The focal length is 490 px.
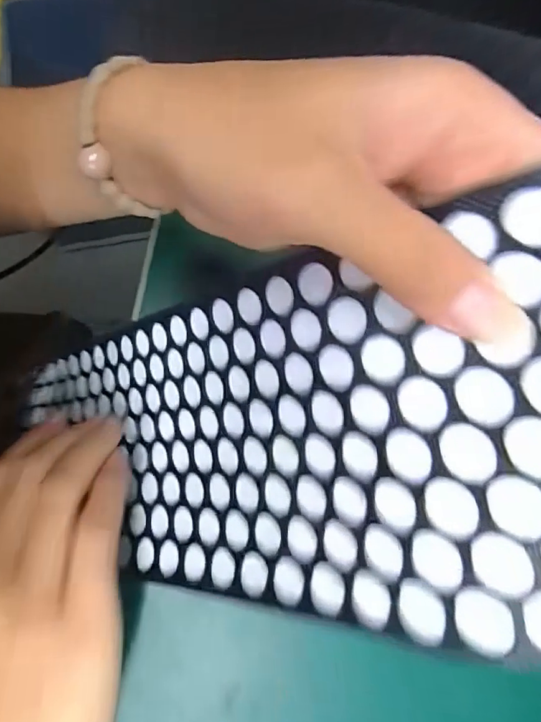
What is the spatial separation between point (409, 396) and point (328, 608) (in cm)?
6.6

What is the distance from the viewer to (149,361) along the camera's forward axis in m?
0.21

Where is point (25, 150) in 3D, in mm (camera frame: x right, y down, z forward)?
(-91, -78, 158)

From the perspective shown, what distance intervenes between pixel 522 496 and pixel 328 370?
0.166 feet

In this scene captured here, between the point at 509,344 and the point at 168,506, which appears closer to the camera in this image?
the point at 509,344

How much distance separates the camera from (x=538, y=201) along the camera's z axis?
4.29 inches

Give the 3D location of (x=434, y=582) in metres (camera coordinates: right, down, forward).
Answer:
(0.036, 0.050, 0.134)

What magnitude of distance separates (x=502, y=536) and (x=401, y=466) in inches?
0.94

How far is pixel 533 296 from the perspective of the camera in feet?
0.38

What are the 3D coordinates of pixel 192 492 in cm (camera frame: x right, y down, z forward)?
(-3.2, 4.7, 19.2)

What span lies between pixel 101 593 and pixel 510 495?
0.408ft

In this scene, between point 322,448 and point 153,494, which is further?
point 153,494

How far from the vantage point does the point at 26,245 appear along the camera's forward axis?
0.28m

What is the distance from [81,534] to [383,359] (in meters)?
0.11

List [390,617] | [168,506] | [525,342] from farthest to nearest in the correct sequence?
[168,506] → [390,617] → [525,342]

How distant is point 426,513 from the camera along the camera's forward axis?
13.3 centimetres

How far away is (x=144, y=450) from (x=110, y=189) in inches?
4.47

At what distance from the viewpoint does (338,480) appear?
0.15m

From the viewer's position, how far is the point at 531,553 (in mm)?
123

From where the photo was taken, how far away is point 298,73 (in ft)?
0.35

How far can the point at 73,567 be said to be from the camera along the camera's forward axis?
165 millimetres

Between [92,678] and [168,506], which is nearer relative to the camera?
[92,678]

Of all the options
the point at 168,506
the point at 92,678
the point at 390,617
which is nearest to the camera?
the point at 390,617
